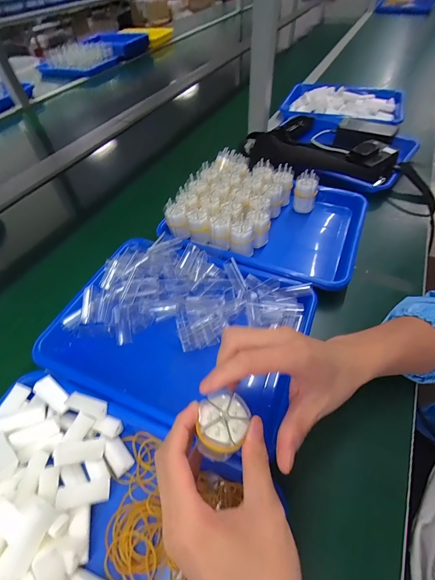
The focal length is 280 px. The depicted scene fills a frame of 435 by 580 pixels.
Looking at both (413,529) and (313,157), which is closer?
(413,529)

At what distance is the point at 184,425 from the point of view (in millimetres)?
212

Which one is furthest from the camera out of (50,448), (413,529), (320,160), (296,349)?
(320,160)

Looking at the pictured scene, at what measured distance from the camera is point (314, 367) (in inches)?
8.91

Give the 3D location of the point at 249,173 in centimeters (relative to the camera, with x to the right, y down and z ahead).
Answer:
(5.9, -21.6, 52.1)

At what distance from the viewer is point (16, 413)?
1.021ft

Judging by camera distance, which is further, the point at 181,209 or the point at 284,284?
the point at 181,209

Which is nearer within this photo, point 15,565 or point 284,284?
point 15,565

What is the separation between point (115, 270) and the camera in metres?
0.440

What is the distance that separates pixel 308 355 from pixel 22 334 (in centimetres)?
98.7

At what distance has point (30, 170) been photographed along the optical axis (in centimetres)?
124.6

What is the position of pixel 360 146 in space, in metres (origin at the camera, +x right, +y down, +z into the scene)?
(0.305, -0.306, 0.600)

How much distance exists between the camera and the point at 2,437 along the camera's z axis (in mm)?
298

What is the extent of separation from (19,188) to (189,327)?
4.408ft

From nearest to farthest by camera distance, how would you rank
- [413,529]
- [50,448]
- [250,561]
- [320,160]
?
[250,561], [50,448], [413,529], [320,160]

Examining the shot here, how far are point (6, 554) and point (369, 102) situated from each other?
119.1cm

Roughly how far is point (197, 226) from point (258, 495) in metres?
0.368

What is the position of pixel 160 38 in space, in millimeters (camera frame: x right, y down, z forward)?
(-384, -1703, 1908)

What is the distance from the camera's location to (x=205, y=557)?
0.168m

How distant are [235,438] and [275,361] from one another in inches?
2.51

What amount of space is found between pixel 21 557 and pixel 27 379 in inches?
6.89

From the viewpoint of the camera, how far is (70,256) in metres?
0.927

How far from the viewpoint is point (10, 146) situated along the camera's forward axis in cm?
114.4
